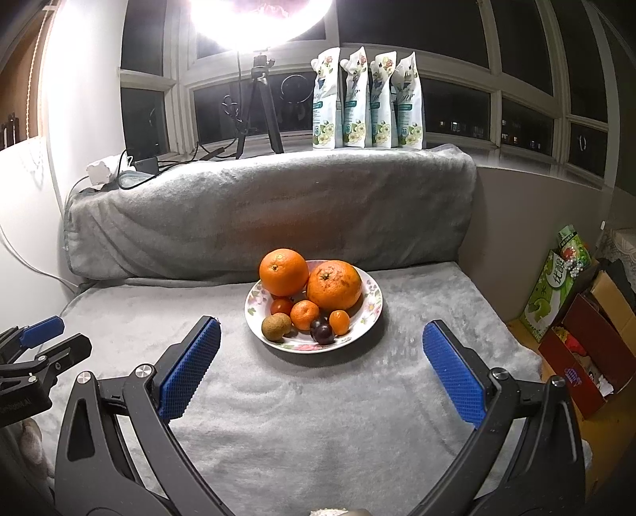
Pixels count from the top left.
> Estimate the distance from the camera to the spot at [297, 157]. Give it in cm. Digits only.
32.9
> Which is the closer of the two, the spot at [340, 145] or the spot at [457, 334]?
spot at [457, 334]
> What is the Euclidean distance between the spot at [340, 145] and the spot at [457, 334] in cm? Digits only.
41.8
